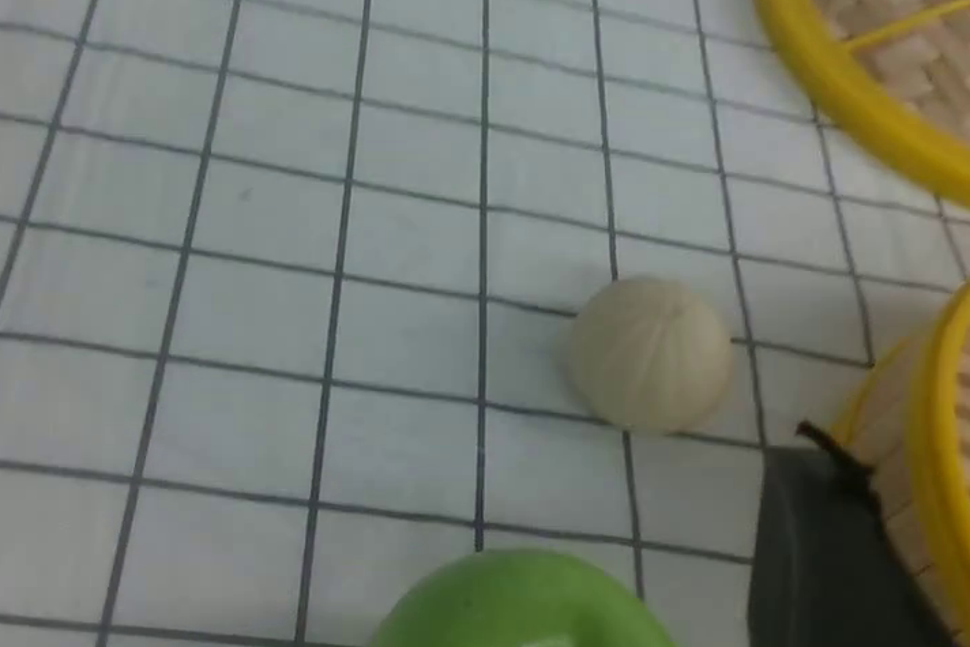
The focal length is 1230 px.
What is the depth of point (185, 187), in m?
0.40
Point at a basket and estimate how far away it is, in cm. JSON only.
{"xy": [966, 37], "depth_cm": 54.3}
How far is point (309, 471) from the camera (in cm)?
35.0
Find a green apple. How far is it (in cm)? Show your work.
Location: (518, 629)
Endpoints: (378, 628), (662, 628)
Apparent size = 662 - 378 = 284 px
True size ≈ 6.4 cm
Depth = focal length * true size / apparent size = 1230 * 6.4 / 284 = 27.7 cm
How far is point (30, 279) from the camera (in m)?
0.36
